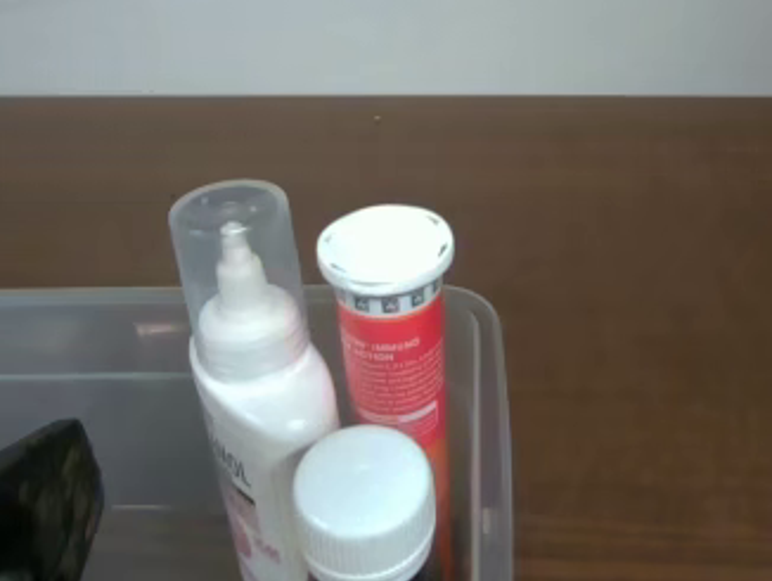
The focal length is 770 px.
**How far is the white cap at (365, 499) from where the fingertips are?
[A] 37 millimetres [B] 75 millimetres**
B

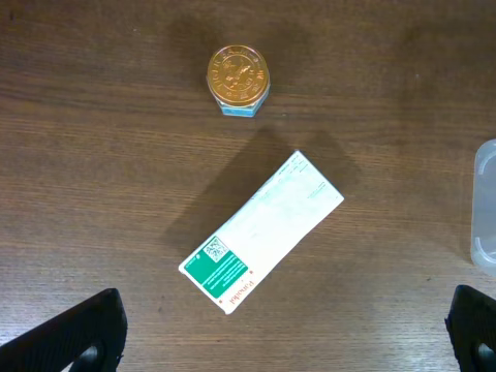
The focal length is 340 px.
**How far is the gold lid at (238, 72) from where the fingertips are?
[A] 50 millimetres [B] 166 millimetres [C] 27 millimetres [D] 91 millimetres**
B

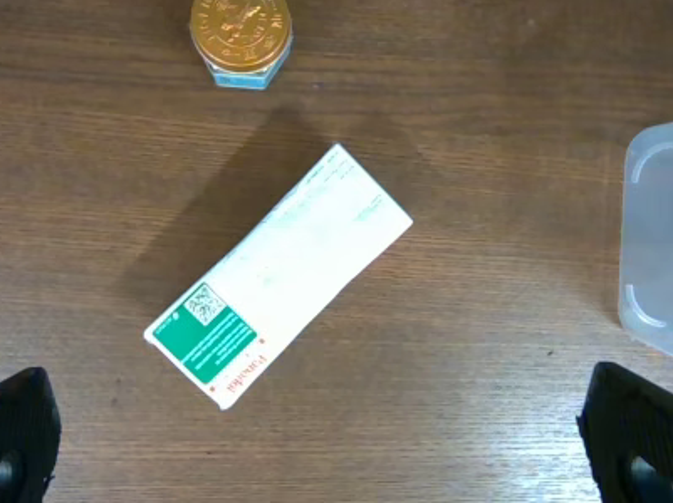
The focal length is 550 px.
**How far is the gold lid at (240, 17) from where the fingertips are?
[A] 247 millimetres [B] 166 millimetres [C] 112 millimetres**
B

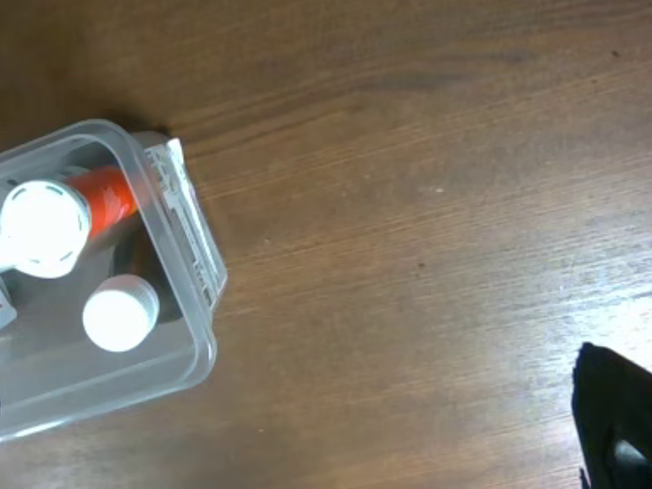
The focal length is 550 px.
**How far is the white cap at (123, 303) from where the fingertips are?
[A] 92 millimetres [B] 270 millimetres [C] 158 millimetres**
C

